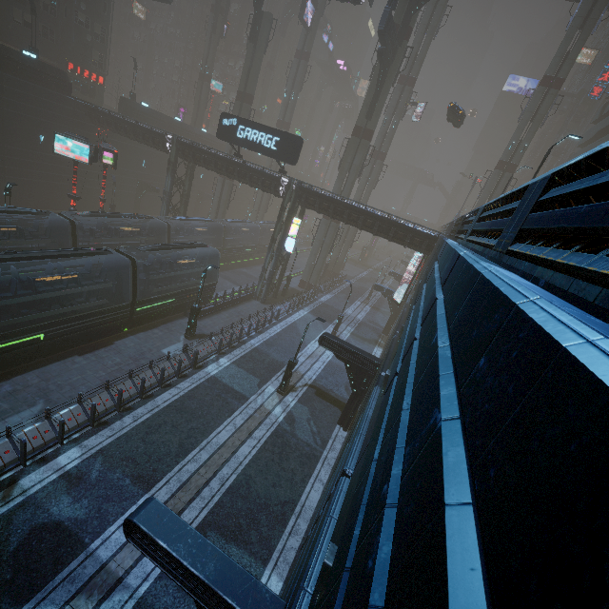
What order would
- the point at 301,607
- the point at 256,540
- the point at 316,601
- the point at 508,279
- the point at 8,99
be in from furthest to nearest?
the point at 8,99, the point at 256,540, the point at 301,607, the point at 316,601, the point at 508,279

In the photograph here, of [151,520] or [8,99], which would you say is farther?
[8,99]

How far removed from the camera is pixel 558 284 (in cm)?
244

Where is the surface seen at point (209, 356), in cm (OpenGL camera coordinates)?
(-617, -338, -1983)

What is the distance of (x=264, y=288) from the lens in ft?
98.4

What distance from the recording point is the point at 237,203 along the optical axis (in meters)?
64.8

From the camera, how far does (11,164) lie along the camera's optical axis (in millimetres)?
29875

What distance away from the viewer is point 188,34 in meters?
66.6

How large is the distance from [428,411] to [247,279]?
37.3 m

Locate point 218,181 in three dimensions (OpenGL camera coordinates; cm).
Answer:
(-1142, 1634, -4038)

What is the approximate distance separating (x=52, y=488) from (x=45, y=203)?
1404 inches

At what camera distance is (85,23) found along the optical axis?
125ft

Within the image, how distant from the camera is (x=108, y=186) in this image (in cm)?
3909

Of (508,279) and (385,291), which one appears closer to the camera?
(508,279)

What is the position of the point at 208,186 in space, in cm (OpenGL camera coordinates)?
(-1732, 2146, -5516)

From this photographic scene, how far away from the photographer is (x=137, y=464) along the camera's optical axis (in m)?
12.2

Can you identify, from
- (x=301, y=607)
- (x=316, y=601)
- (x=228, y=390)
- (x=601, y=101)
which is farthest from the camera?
(x=601, y=101)

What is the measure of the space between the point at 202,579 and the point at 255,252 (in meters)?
41.0

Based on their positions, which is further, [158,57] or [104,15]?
[158,57]

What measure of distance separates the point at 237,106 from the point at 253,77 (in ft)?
11.7

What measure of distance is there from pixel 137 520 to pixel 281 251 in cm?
2433

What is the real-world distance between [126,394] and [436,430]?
1597cm

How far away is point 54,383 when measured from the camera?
1430cm
